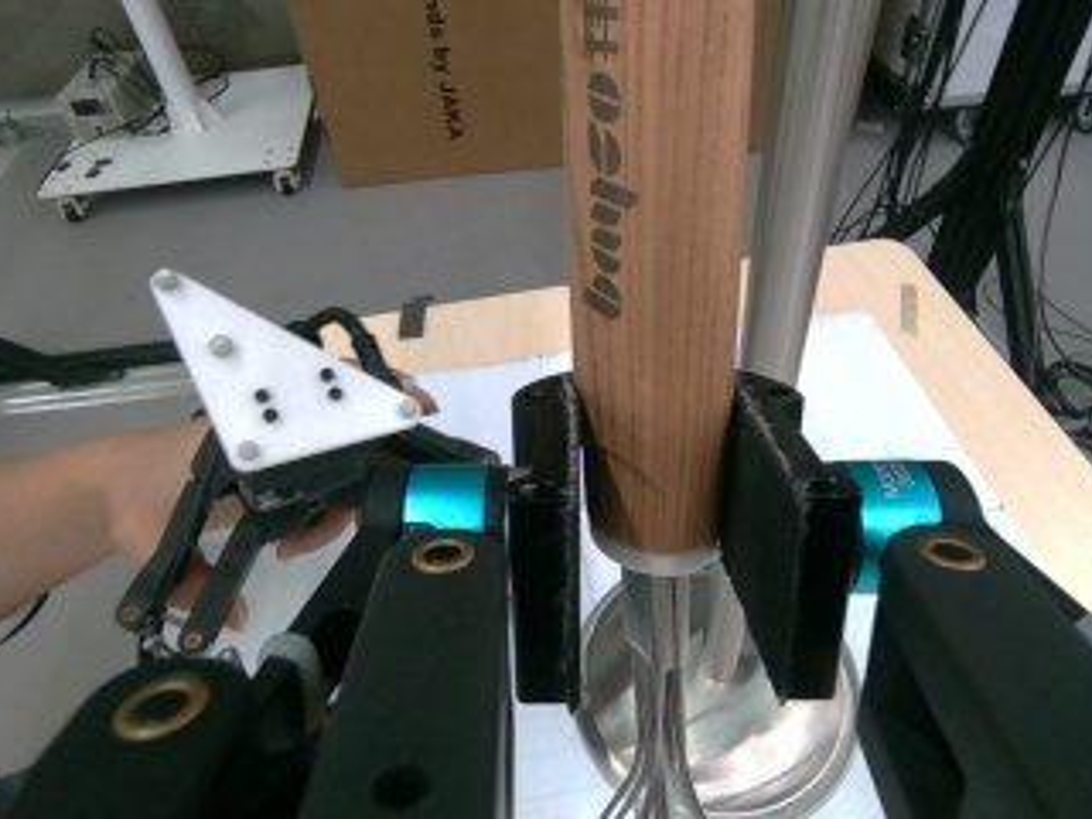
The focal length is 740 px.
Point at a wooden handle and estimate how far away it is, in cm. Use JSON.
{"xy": [656, 52], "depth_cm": 8.1}
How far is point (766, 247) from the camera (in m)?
0.196
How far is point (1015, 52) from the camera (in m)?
1.201
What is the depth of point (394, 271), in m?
1.737
